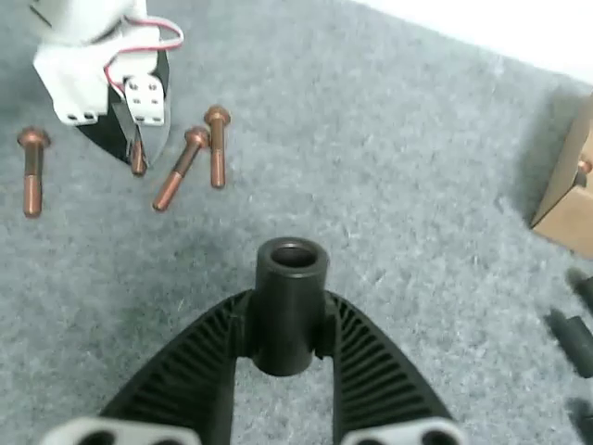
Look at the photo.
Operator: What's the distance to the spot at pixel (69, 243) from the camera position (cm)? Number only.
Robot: 27.6
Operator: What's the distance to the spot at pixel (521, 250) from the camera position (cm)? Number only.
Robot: 30.1
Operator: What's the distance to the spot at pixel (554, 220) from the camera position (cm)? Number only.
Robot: 29.2
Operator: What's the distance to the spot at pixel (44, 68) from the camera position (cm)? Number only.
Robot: 23.7
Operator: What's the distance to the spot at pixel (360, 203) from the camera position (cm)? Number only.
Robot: 31.2
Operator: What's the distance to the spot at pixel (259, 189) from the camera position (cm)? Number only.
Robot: 31.1
